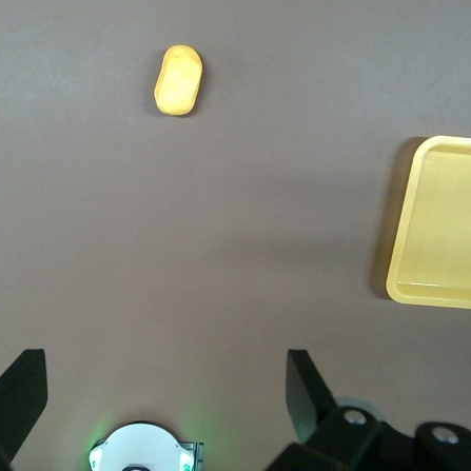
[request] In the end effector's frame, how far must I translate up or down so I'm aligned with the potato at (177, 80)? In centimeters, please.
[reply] Up by 21.6 centimeters.
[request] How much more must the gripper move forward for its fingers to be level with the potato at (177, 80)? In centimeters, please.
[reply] Approximately 39.3 centimeters.
